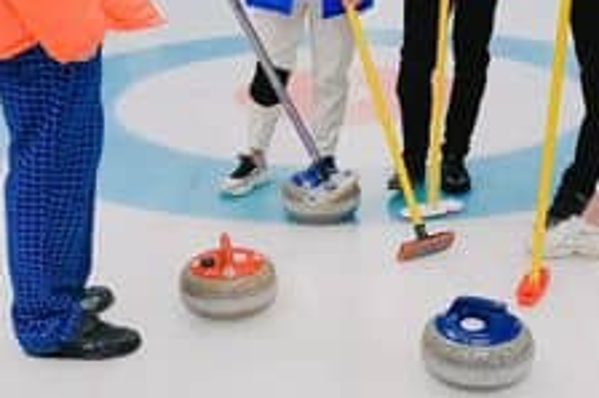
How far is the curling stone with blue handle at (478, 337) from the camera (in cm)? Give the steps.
Endpoints: (420, 342), (534, 342)
True size ≈ 21.5 cm
Size in the image = 534 - 420 = 114 px
Focal length ≈ 960 px
Distance = focal length × true size / size in the image = 960 × 21.5 / 114 = 181.1 cm
